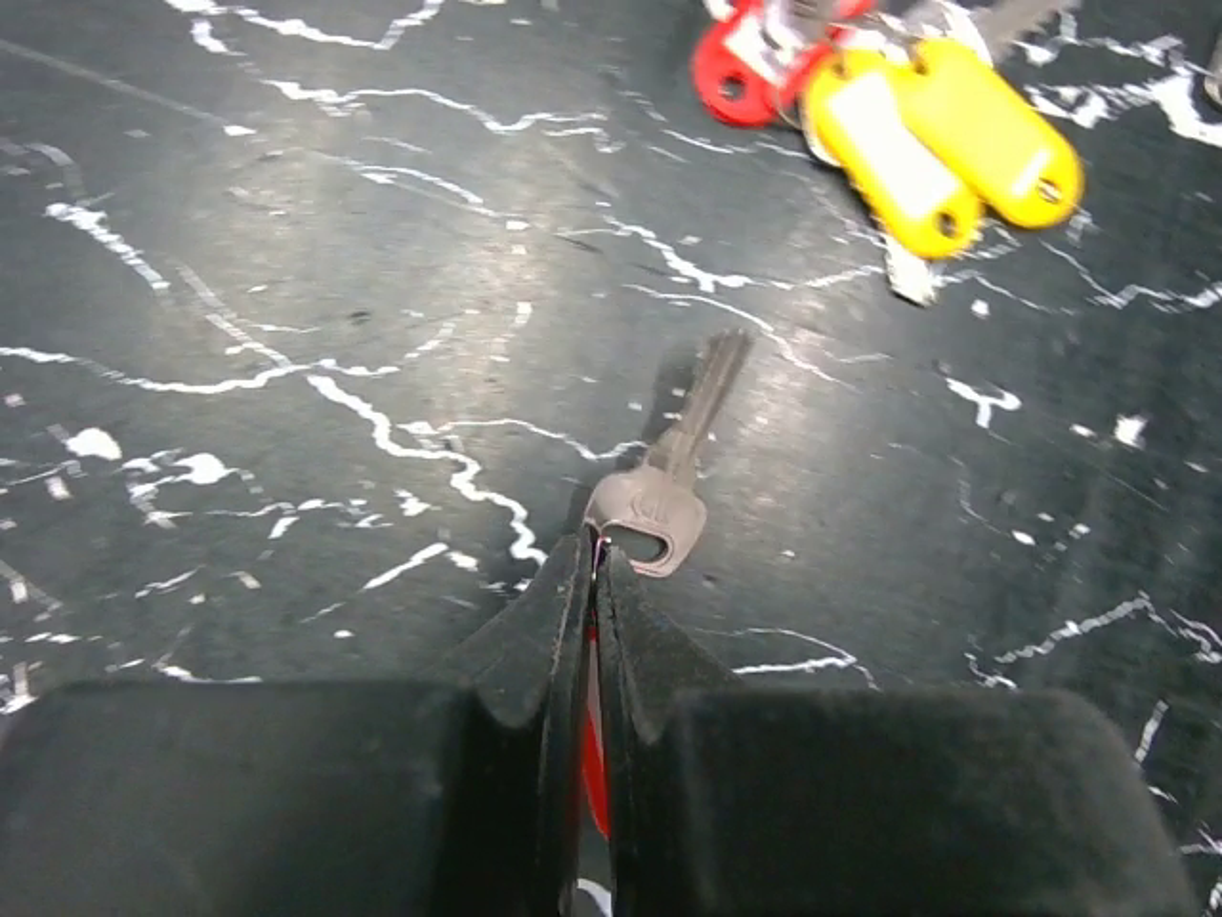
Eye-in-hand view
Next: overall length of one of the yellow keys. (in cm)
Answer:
4.7
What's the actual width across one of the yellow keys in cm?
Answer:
2.1
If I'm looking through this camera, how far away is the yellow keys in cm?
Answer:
15.4
